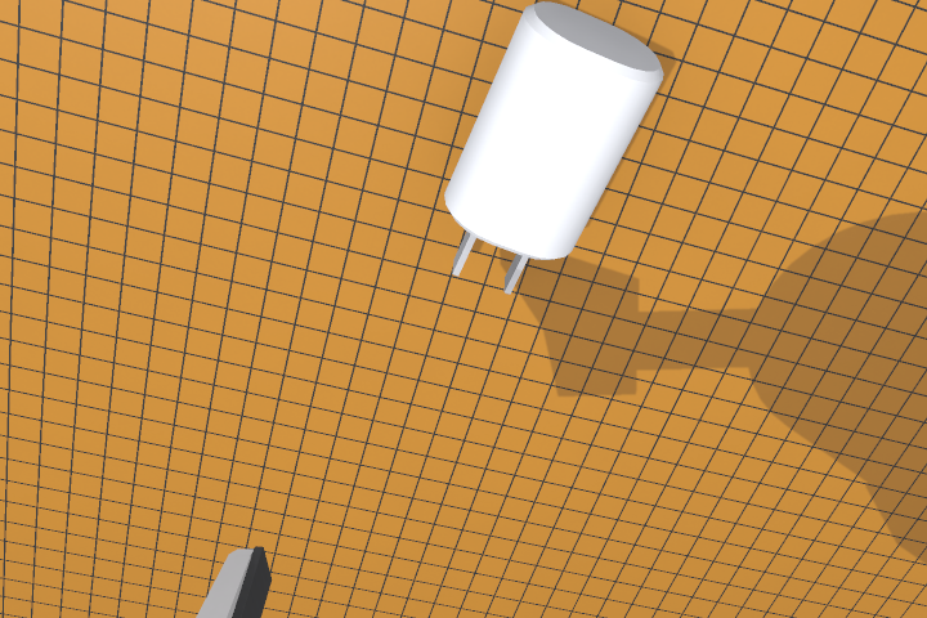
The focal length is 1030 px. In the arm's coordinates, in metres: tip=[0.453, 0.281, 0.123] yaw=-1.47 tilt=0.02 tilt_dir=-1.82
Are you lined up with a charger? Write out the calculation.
Charger: at (550, 134)
Spot straight below the gripper: (593, 194)
Error right in the image ≈ -0.008 m
Error up in the image ≈ 0.016 m
Image right, in the arm's axes = (cos(yaw), sin(yaw)) = (cos(-1.47), sin(-1.47)) = (0.101, -0.995)
Image up, in the arm's axes = (-sin(yaw), cos(yaw)) = (0.995, 0.101)
Move = error right × image right + error up × image up = -0.008 × (0.101, -0.995) + 0.016 × (0.995, 0.101) = (0.015, 0.010) m
Goal = tip + move = (0.453, 0.281) + (0.015, 0.010) = (0.468, 0.291) m
Distance to move = √(0.015² + 0.010²) = 0.018 m
Lined up (within 0.02 m)? 0.018 < 0.02, so yes
